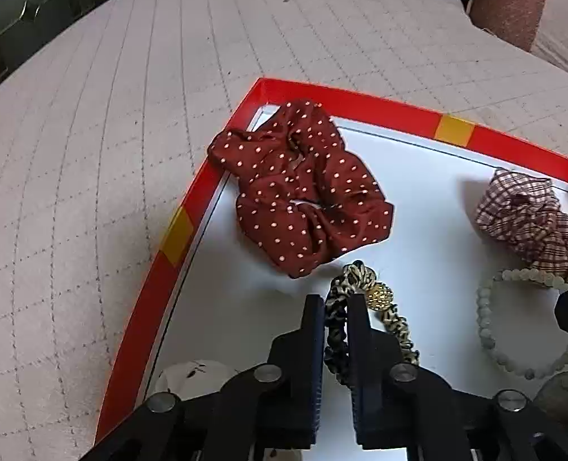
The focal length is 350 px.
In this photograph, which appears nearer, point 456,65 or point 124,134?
point 124,134

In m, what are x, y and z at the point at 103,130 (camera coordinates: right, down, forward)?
(-0.147, -0.077, 0.245)

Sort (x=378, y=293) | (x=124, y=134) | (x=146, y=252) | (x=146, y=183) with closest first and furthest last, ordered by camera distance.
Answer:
(x=378, y=293)
(x=146, y=252)
(x=146, y=183)
(x=124, y=134)

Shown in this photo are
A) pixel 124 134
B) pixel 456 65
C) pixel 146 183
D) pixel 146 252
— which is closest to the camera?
pixel 146 252

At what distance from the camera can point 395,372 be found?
77 millimetres

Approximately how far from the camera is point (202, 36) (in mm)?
320

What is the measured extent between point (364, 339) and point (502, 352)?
107 mm

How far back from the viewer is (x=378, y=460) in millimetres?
123

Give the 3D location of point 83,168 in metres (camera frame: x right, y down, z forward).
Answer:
(-0.150, -0.043, 0.223)

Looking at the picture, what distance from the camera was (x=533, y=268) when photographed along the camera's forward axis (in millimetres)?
151

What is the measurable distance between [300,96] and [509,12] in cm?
40.9

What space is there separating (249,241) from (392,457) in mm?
127

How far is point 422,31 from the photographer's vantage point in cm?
33.2

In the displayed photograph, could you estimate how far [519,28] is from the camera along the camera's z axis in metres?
0.359

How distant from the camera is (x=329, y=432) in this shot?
0.131 meters

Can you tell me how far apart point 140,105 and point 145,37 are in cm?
13.8

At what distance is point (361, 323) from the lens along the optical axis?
0.334ft

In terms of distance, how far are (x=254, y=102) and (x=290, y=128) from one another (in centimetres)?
5.9

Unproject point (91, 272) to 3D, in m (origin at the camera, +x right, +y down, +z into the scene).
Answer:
(-0.113, 0.025, 0.179)

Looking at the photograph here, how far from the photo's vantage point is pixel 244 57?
0.292 metres

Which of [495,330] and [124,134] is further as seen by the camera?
[124,134]

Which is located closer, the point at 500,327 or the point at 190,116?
the point at 500,327

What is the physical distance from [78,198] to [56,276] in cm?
5.7
